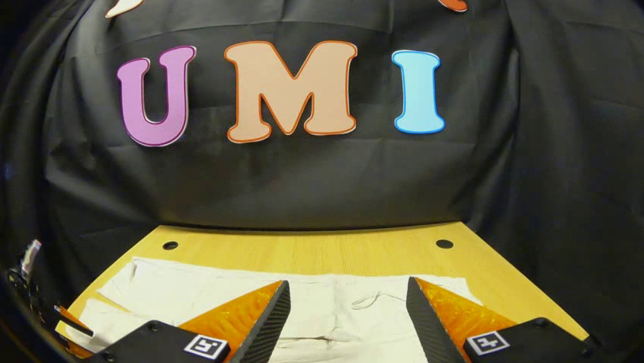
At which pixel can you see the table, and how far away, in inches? (315, 254), 24.5 in
